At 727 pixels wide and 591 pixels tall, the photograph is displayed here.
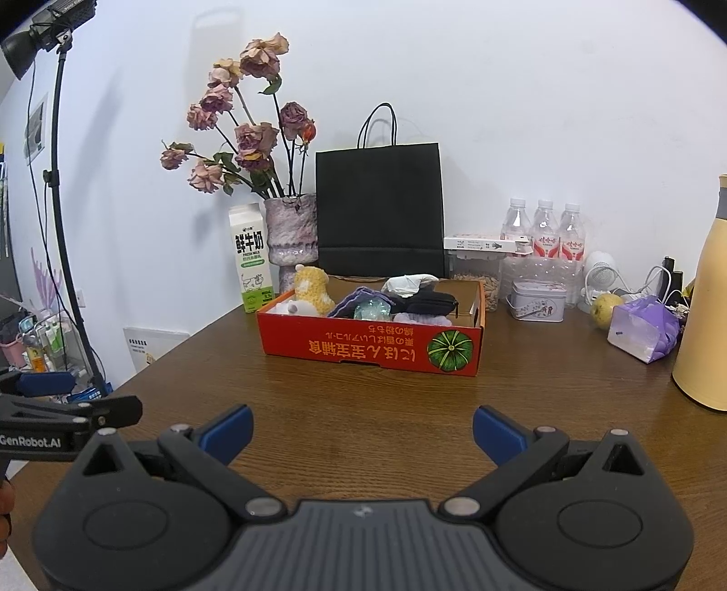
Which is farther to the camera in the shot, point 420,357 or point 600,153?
point 600,153

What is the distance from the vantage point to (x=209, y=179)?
1.850 ft

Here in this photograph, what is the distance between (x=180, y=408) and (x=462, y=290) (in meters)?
0.509

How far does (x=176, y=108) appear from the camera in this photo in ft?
2.412

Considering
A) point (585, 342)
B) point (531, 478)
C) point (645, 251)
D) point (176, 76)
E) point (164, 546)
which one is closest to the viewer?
point (164, 546)

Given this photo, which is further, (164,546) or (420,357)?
(420,357)

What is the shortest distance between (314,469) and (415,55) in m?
0.789

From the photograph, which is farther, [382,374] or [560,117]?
[560,117]

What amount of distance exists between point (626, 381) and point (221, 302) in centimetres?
99.6

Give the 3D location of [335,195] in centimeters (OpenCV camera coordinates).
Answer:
(-5.8, -26.2, 63.2)

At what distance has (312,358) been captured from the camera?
19.44 inches

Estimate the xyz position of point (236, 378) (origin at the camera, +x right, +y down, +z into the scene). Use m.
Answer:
(-0.184, 0.072, 0.457)

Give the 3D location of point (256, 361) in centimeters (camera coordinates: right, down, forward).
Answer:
(-16.7, 5.2, 50.2)

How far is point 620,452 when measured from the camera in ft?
0.225

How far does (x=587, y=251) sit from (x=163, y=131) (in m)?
1.206

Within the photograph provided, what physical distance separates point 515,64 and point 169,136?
37.67 inches

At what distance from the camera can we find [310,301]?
0.555 metres

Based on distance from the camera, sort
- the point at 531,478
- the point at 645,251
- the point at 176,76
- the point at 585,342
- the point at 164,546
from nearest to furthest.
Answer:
the point at 164,546
the point at 531,478
the point at 585,342
the point at 645,251
the point at 176,76

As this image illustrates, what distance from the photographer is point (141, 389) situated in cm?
43.1

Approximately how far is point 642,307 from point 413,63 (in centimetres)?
66.2

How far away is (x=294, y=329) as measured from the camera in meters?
0.481

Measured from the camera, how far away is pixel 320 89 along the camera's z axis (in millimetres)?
639

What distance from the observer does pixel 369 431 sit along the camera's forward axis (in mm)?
343
